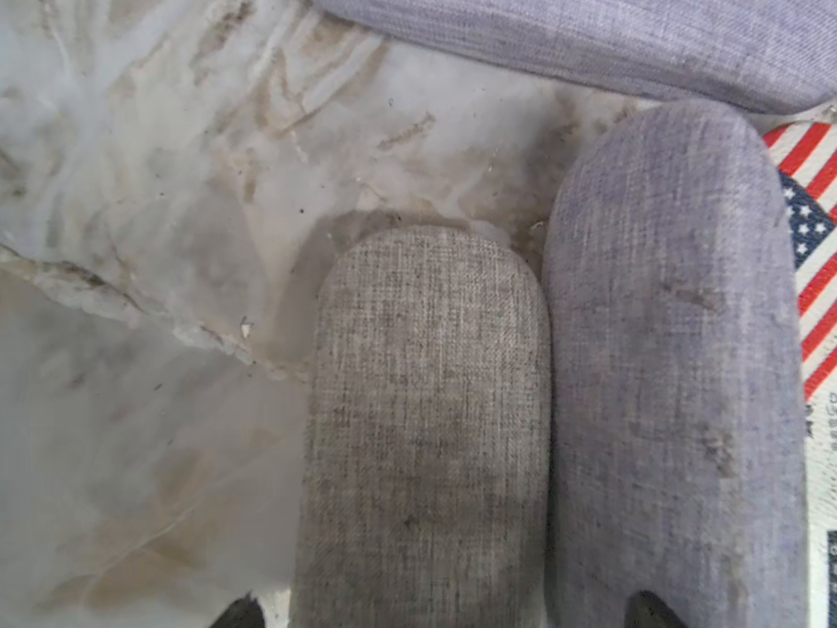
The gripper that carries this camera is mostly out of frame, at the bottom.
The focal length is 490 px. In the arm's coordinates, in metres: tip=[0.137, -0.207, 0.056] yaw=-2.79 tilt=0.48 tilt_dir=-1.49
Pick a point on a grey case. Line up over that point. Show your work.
Grey case: at (423, 457)
Going straight down, the gripper lands at: (435, 599)
Gap right in the image ≈ -0.003 m
Gap up in the image ≈ 0.028 m
Image right, in the arm's axes = (cos(yaw), sin(yaw)) = (cos(-2.79), sin(-2.79)) = (-0.939, -0.344)
Image up, in the arm's axes = (-sin(yaw), cos(yaw)) = (0.344, -0.939)
Move = gap right * image right + gap up * image up = -0.003 * (-0.939, -0.344) + 0.028 * (0.344, -0.939) = (0.012, -0.025) m
New position = tip + move = (0.137, -0.207) + (0.012, -0.025) = (0.149, -0.232) m
Distance to move = sqrt(0.012^2 + (-0.025)^2) = 0.028 m
Lined up to begin with (within 0.02 m)? 0.028 >= 0.02, so no
